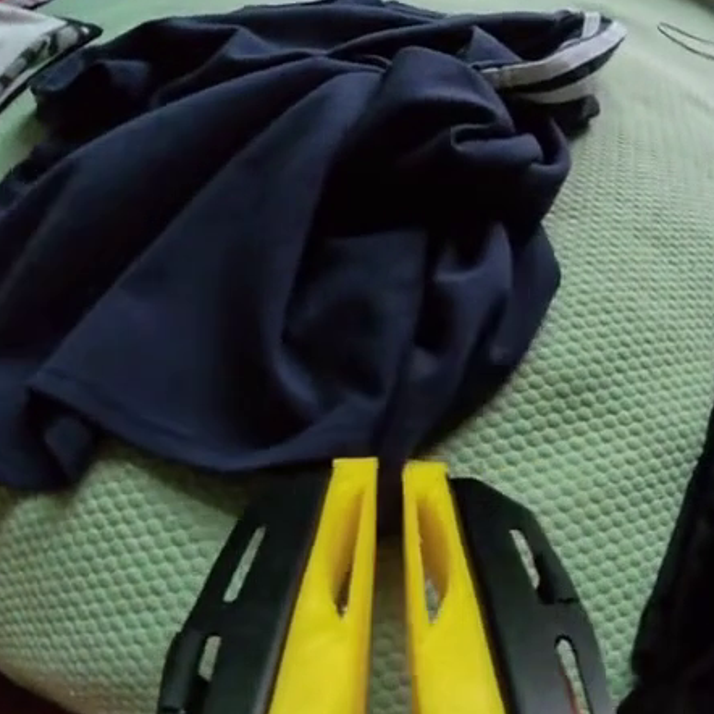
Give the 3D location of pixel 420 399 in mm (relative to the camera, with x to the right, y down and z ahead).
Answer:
(22, 14, 153)

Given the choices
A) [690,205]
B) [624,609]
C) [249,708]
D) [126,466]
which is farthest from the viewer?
[690,205]

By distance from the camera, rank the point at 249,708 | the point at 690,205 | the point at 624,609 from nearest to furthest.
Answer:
the point at 249,708 < the point at 624,609 < the point at 690,205

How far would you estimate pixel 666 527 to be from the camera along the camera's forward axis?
0.467 feet

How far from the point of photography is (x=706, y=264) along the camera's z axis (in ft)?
0.674

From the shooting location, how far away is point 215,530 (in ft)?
0.480

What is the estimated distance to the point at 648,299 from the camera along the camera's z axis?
0.192m

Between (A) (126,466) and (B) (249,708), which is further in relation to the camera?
(A) (126,466)

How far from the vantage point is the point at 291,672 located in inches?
2.28

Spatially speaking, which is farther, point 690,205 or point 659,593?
point 690,205

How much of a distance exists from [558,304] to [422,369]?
0.263ft

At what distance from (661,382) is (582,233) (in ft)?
0.283

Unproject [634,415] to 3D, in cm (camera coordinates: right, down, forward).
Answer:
(11.5, 1.9, 16.5)

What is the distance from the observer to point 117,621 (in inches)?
5.17

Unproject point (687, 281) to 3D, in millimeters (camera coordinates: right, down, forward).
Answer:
(169, -50, 200)

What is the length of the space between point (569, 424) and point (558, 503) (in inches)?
1.30

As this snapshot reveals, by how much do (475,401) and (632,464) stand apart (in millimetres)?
70

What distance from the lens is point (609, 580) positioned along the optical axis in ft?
0.435

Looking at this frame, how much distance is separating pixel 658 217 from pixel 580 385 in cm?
13.3

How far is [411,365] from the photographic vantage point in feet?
0.512

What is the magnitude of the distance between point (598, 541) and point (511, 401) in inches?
2.51

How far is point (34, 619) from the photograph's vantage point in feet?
0.439

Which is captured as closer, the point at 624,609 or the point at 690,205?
the point at 624,609
